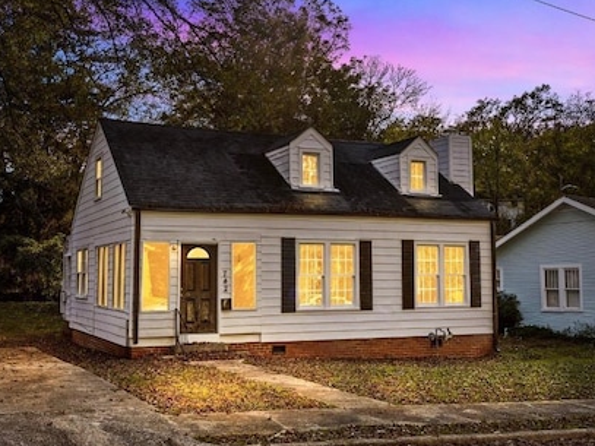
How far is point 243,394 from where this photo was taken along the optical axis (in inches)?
429

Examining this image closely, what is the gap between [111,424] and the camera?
28.3 ft

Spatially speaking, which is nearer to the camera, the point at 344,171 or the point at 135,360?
the point at 135,360

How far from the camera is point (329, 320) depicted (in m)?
17.5

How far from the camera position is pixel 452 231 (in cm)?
1910

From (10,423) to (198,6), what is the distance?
6.77 meters

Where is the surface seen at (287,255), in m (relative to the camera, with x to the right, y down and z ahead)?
(-0.25, 0.78, 17.12)

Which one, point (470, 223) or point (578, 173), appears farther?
point (578, 173)

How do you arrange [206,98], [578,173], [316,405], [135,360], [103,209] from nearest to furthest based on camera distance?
[316,405]
[206,98]
[135,360]
[103,209]
[578,173]

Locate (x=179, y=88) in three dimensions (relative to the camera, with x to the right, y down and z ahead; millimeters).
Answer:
(-2098, -2382, 12576)

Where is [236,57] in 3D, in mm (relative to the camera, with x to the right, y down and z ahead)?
(-1004, -2700, 11608)

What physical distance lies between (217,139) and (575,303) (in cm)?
1363

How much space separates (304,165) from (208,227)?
352 cm

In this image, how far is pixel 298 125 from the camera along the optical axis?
38.5 meters

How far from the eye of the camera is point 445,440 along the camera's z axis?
7.93 meters

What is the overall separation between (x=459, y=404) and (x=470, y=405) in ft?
0.58

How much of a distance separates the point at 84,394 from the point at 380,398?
4.55 meters

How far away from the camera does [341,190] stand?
61.4ft

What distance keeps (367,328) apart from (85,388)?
822 centimetres

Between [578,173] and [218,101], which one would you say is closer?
[218,101]

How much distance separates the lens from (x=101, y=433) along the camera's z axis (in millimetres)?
8154

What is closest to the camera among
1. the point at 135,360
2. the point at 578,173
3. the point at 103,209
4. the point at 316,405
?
the point at 316,405

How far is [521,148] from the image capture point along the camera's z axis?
39.0 m
